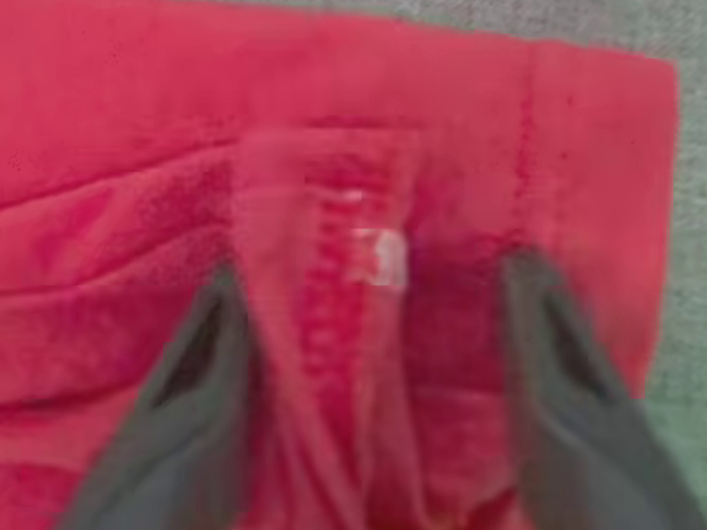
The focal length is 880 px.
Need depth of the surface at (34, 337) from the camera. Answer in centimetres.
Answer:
Its depth is about 12.4 cm.
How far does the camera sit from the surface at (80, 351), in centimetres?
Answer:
That's 12.4 cm.
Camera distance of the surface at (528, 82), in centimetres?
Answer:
Approximately 12.0 cm.
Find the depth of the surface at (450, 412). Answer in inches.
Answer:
About 4.7 in from the camera.
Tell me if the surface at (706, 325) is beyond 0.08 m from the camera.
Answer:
yes
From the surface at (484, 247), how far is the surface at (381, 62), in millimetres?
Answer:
Somewhere around 30 mm.
